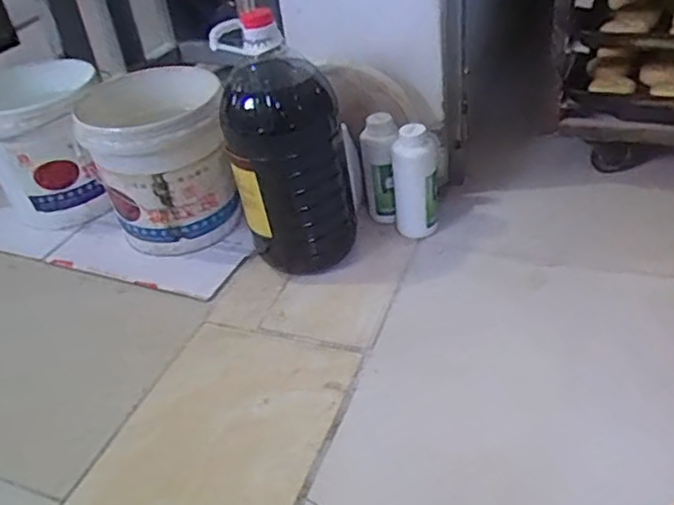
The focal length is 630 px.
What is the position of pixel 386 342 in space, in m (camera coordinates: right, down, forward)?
(0.072, 0.132, 0.929)

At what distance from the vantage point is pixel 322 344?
0.94 m

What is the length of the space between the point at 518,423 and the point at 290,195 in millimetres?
456

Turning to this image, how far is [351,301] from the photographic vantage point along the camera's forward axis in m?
0.99

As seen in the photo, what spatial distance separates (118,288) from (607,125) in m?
0.90

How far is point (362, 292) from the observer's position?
3.308ft

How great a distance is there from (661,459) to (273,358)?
1.678 feet

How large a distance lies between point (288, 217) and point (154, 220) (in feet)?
0.86

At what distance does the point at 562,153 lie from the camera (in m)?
1.27

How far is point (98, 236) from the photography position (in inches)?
48.21

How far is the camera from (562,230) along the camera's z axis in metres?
1.10

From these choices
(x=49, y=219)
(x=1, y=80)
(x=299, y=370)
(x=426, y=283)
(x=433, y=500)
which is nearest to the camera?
(x=433, y=500)

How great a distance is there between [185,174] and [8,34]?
1.02m

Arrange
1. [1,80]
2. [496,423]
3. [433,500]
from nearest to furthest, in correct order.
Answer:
[433,500], [496,423], [1,80]

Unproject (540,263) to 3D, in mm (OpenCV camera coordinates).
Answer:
(335, 18, 1046)

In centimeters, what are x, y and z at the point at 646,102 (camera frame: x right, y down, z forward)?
(51.5, -25.0, 105.4)

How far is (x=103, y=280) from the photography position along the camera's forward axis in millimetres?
1120

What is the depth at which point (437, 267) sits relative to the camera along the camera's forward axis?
1.05 m

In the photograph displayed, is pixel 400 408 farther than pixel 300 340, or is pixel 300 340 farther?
pixel 300 340

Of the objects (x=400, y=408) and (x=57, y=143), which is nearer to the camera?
(x=400, y=408)

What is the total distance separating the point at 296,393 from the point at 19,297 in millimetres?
535

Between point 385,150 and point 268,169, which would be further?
point 385,150

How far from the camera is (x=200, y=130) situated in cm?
102.6
